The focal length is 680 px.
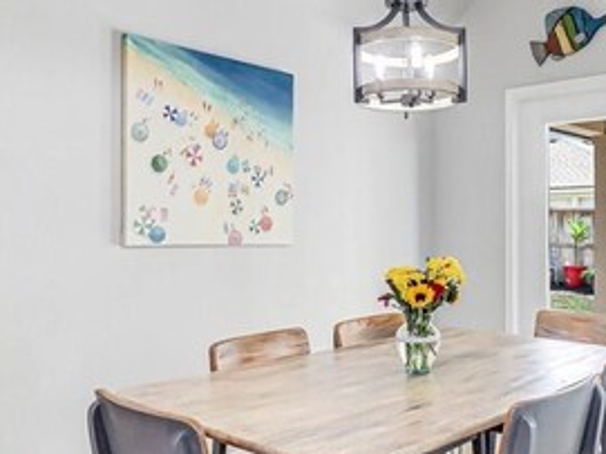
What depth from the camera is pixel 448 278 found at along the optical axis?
2.09 m

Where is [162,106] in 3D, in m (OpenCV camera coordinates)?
(-0.59, -0.53, 3.16)

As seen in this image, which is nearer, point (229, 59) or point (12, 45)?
point (12, 45)

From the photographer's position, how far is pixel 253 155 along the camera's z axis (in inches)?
137

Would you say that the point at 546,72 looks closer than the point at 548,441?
No

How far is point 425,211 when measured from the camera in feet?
14.6

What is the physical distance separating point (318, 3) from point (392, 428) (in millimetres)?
2762

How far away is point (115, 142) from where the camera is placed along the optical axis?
3.07m

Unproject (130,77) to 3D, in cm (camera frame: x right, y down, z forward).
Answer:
(-70, -63, 307)

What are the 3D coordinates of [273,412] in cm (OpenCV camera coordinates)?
(-6, 46, 170)

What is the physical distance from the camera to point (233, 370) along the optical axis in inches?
89.7

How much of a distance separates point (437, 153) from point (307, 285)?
1.38 meters

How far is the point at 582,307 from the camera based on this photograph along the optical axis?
3.78 metres

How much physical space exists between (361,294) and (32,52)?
2.12m

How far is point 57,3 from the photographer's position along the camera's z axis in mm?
2913

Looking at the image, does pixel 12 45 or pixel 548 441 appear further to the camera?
pixel 12 45

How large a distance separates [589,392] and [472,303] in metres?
2.84

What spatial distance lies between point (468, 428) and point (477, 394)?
304mm

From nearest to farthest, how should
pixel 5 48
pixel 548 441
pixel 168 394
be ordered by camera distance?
1. pixel 548 441
2. pixel 168 394
3. pixel 5 48

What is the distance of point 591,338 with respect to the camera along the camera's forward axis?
2.67 m

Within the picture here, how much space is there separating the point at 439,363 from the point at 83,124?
1.77 metres

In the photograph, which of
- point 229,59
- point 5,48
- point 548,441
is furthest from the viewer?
point 229,59

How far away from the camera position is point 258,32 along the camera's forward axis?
3.55 m
